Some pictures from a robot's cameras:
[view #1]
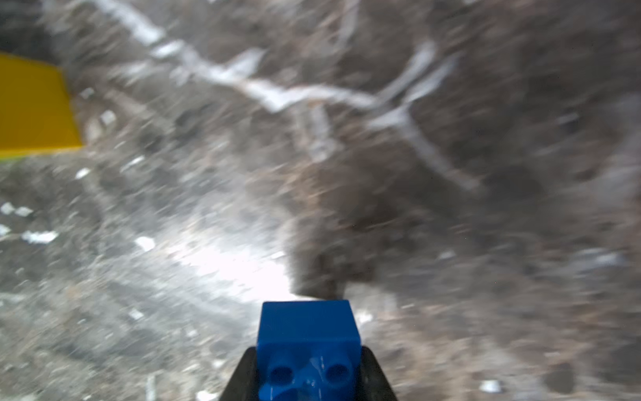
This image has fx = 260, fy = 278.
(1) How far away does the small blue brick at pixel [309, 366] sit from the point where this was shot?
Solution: approximately 8.1 centimeters
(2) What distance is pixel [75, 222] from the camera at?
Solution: approximately 12.4 centimeters
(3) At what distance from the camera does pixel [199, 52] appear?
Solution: approximately 10.4 centimeters
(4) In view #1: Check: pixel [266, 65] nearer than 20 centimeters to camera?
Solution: yep
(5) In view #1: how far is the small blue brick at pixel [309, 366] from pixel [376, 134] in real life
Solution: approximately 8.1 centimeters
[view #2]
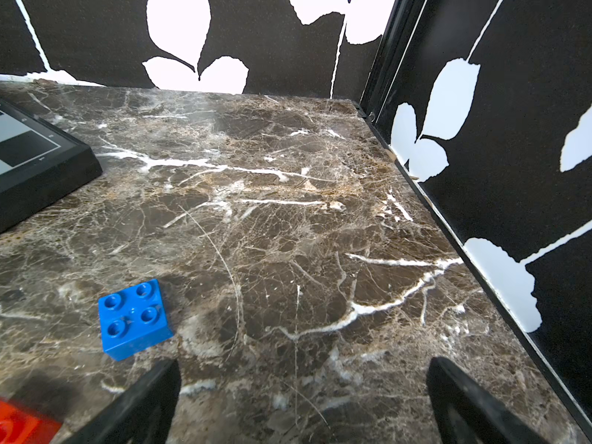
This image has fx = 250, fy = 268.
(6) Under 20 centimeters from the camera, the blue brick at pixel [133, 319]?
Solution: yep
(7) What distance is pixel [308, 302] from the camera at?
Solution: approximately 19.0 centimeters
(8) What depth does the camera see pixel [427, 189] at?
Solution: approximately 37.5 centimeters
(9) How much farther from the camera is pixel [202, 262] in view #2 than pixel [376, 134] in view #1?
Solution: 8.8 centimeters
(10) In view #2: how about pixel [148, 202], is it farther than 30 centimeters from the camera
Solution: nope
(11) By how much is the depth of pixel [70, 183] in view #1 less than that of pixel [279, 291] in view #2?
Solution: 7.2 centimeters
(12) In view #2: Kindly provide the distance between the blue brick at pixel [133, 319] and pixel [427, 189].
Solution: approximately 38.5 centimeters
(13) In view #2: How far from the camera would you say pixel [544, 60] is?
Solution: approximately 23.2 centimeters
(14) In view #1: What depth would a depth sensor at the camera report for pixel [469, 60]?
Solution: approximately 10.0 centimeters
